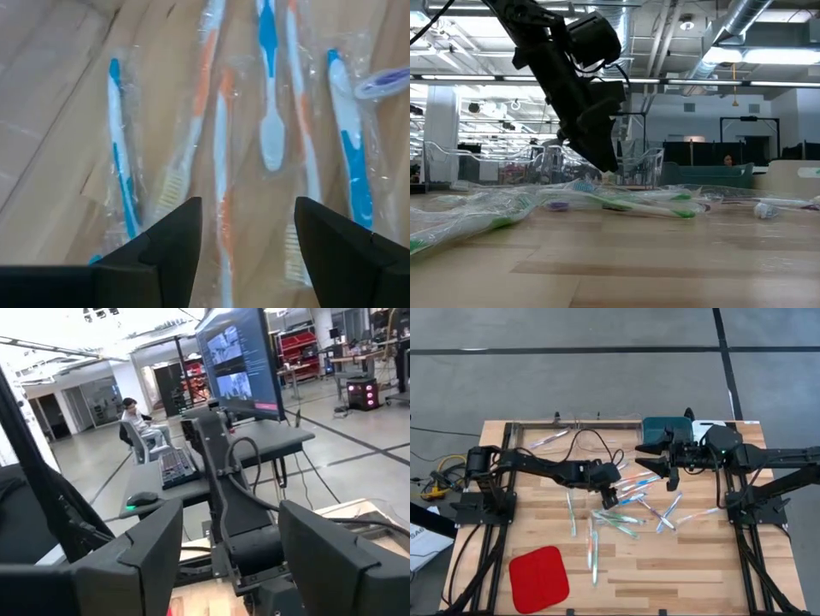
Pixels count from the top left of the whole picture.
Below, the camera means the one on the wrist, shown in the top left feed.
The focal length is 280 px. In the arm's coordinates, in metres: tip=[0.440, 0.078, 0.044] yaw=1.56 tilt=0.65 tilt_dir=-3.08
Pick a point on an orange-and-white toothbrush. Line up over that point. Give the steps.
Orange-and-white toothbrush: at (225, 162)
Going straight down, the gripper lands at: (251, 216)
Gap right in the picture ≈ -0.014 m
Gap up in the picture ≈ 0.032 m
Picture right, in the arm's axes = (cos(yaw), sin(yaw)) = (cos(1.56), sin(1.56)) = (0.011, 1.000)
Picture up, in the arm's axes = (-sin(yaw), cos(yaw)) = (-1.000, 0.011)
Move = gap right · picture right + gap up · picture up = -0.014 · (0.011, 1.000) + 0.032 · (-1.000, 0.011) = (-0.032, -0.014) m
Target = tip + move = (0.440, 0.078) + (-0.032, -0.014) = (0.408, 0.064) m
Length of the move = √((-0.032)² + (-0.014)²) = 0.035 m
Lined up to begin with (within 0.02 m)? 0.035 ≥ 0.02, so no
